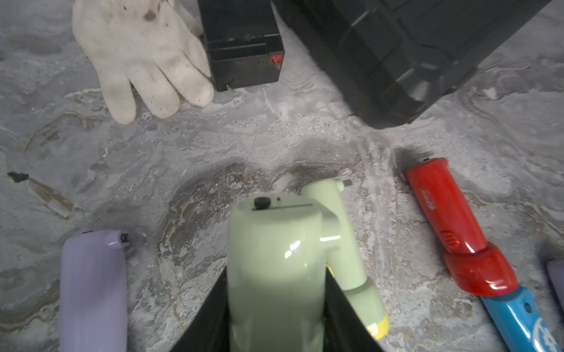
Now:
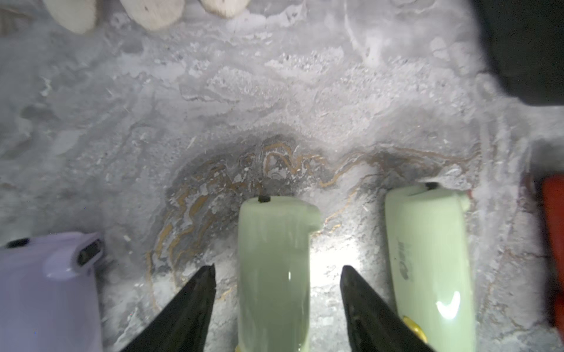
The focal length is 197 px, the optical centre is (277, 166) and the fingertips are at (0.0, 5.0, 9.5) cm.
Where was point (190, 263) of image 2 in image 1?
[183, 247]
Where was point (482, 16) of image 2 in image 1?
[342, 88]
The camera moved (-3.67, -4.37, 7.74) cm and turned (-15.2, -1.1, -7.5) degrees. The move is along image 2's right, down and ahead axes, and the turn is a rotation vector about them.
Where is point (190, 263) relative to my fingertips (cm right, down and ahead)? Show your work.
Same point in image 1: (183, 247)
Lens distortion: small
Corrected for the turn = (183, 247) rotated by (15.2, 1.1, 7.5) degrees = (187, 179)
Shift in y = 179 - 263 = -84 px
Pixels from centre = 179 - 166 = 13 px
Depth = (focal length * move down - pixels from centre * move ahead) / shift = (197 * (-4.37) - 13 * 7.74) / (-84) = (-860.89 - 100.62) / (-84) = -961.51 / (-84) = 11.4 cm
Right of the camera ≈ -5.1 cm
Down from the camera ≈ 5.3 cm
From the fingertips = (right, down, depth) - fingertips = (-5.1, 5.3, 11.4) - (0.0, 5.0, 9.5) = (-5.1, 0.3, 1.9) cm
Between the fingers? no
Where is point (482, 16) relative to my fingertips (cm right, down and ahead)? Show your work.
Same point in image 1: (342, 88)
Lens distortion: small
Corrected for the turn = (342, 88) rotated by (15.2, 1.1, 7.5) degrees = (372, 30)
Shift in x = 372 - 482 = -110 px
Pixels from centre = 372 - 277 = 95 px
Depth = (focal length * move right - pixels from centre * move ahead) / shift = (197 * (-3.67) - 95 * 7.74) / (-110) = (-722.99 - 735.3) / (-110) = -1458.29 / (-110) = 13.3 cm
Right of the camera ≈ 13.9 cm
Down from the camera ≈ -9.5 cm
From the fingertips = (right, down, depth) - fingertips = (13.9, -9.5, 13.3) - (0.0, 5.0, 9.5) = (13.9, -14.5, 3.8) cm
Between the fingers? no
